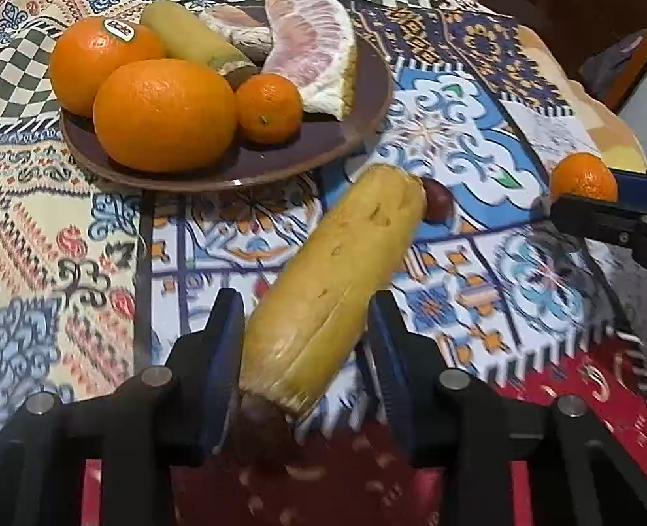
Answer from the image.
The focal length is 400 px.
whether pixel (474, 466) is farther from the viewer than the long yellow banana at (330, 284)
1: No 2: Yes
=> 1
Need to know the nearer one: the dark red fruit at (436, 198) or pixel (393, 204).
1: pixel (393, 204) 2: the dark red fruit at (436, 198)
=> 1
Along the viewing direction, how far away is pixel (440, 295)?
1: 25.4 cm 2: 16.5 cm 3: 39.0 cm 4: 60.1 cm
=> 2
